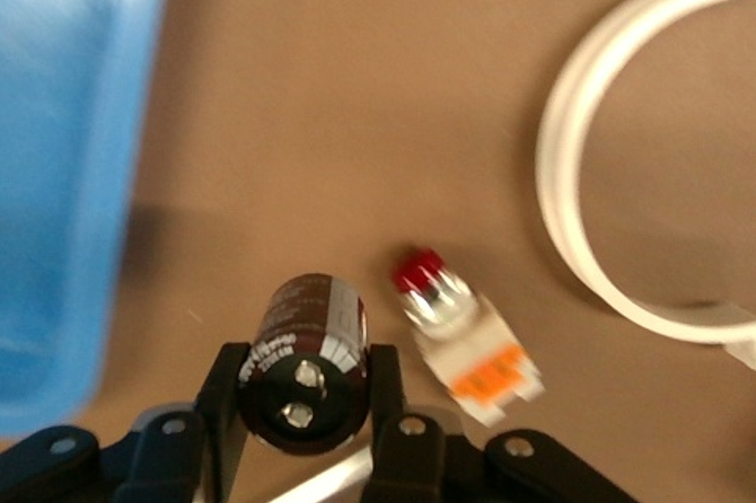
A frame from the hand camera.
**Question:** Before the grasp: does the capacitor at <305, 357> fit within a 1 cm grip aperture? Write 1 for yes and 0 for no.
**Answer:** 0

